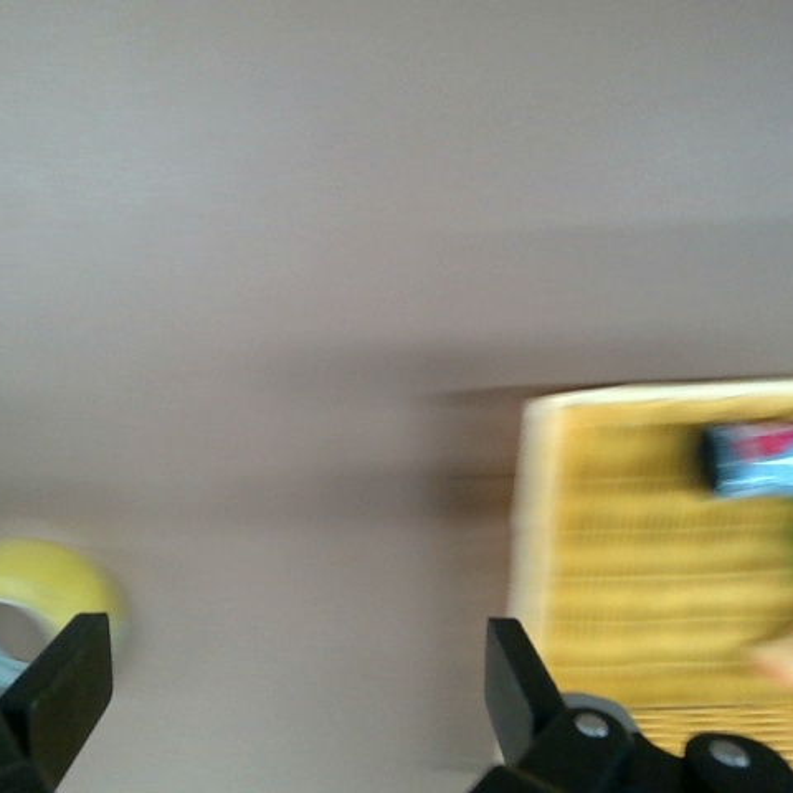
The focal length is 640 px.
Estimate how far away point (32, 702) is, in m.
0.113
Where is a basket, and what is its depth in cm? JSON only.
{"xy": [650, 582], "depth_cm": 43.2}
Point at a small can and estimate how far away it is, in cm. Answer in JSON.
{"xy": [770, 458], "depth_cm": 36.8}
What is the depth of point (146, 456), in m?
0.405
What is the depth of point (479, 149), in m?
0.373
